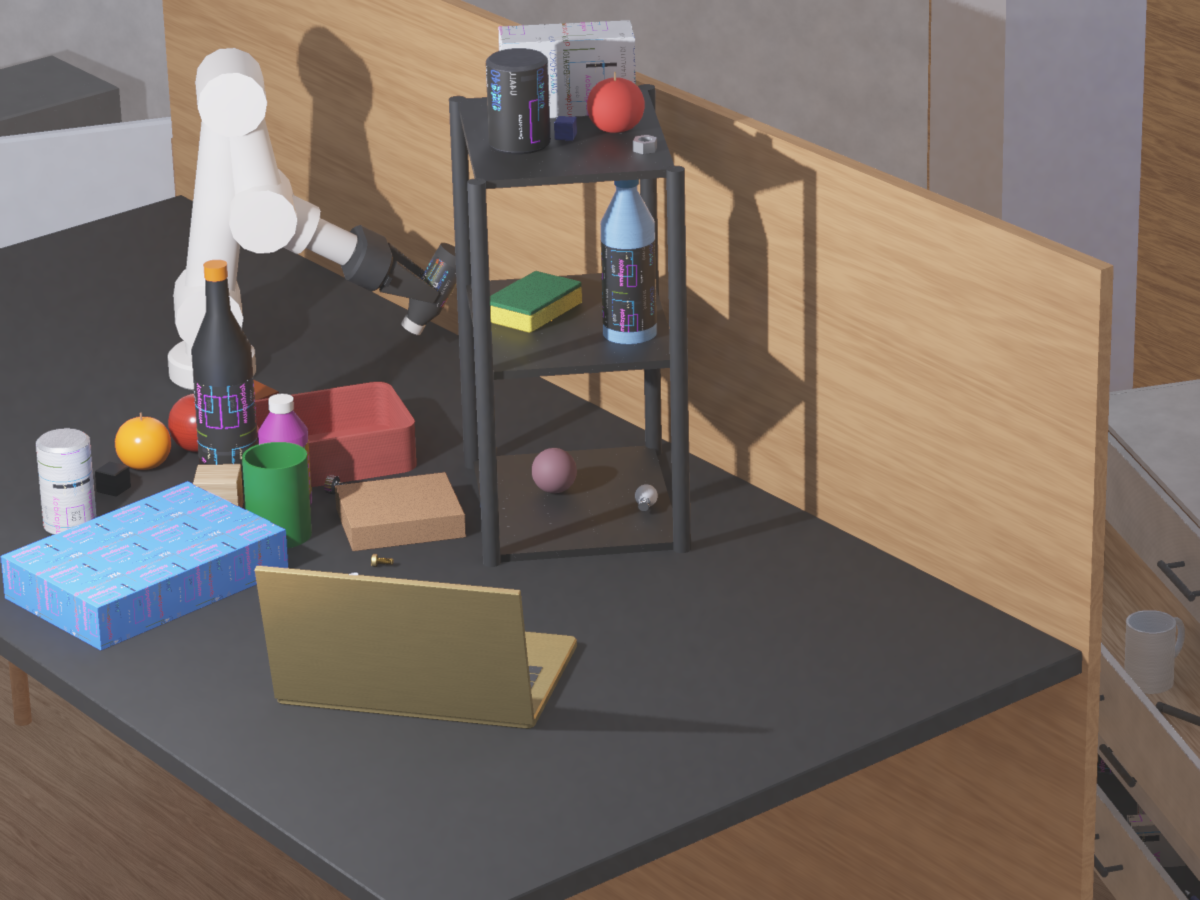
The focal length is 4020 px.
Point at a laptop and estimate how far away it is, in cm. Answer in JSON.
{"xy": [406, 648], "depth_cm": 450.6}
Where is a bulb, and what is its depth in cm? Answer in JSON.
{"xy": [645, 497], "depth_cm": 499.7}
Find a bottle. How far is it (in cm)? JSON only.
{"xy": [440, 282], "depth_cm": 540.0}
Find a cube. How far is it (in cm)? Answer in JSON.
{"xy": [565, 128], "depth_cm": 480.5}
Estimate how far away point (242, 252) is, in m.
5.828
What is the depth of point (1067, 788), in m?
4.767
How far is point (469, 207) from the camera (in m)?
4.707
